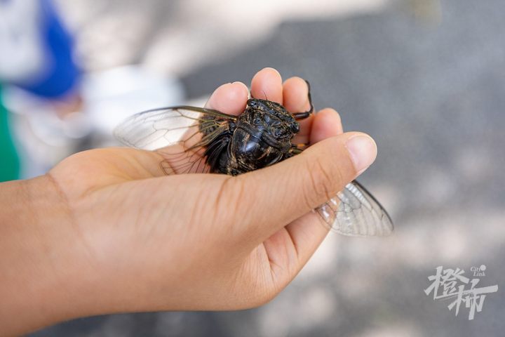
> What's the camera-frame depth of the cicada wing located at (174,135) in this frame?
The cicada wing located at (174,135) sits 21.8 cm from the camera.
